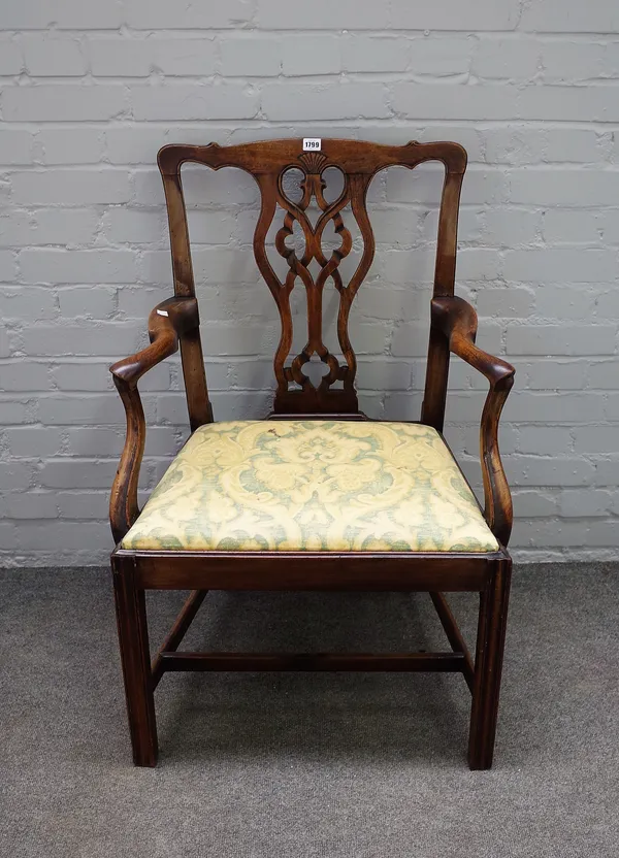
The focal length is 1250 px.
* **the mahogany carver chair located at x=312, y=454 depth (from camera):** 211.9 centimetres
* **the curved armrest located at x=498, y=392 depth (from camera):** 192.4 centimetres
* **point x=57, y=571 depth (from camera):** 264.4 centimetres
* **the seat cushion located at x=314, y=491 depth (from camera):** 199.6 centimetres
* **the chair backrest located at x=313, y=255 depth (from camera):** 225.5 centimetres
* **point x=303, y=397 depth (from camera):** 231.6 centimetres
